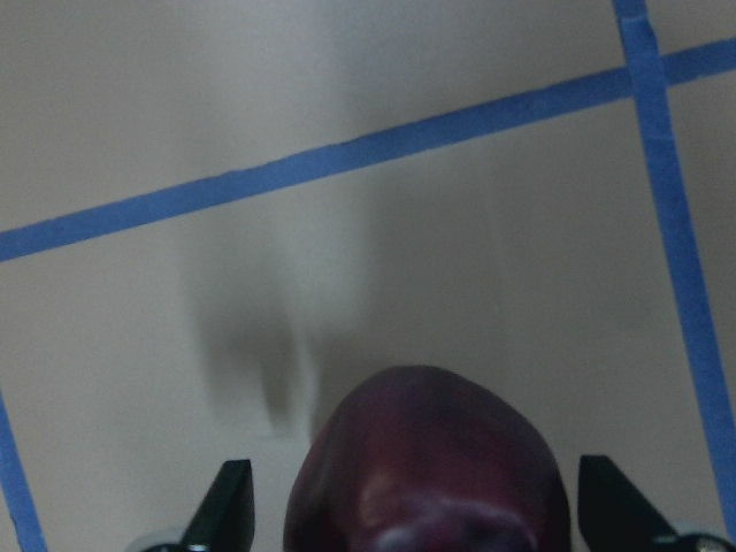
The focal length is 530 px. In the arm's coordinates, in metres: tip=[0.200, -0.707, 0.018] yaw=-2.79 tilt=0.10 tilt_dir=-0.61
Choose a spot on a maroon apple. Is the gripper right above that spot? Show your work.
Maroon apple: at (426, 447)
Going straight down, the gripper lands at: (412, 469)
Offset right in the picture: about 0.004 m
Offset up in the picture: about 0.013 m
Picture right, in the arm's axes = (cos(yaw), sin(yaw)) = (cos(-2.79), sin(-2.79)) = (-0.939, -0.344)
Picture up, in the arm's axes = (-sin(yaw), cos(yaw)) = (0.344, -0.939)
Move = offset right * picture right + offset up * picture up = 0.004 * (-0.939, -0.344) + 0.013 * (0.344, -0.939) = (0.001, -0.014) m
Target = tip + move = (0.200, -0.707) + (0.001, -0.014) = (0.201, -0.721) m
Distance to move = sqrt(0.001^2 + (-0.014)^2) = 0.014 m
Lined up (within 0.02 m)? 0.014 < 0.02, so yes
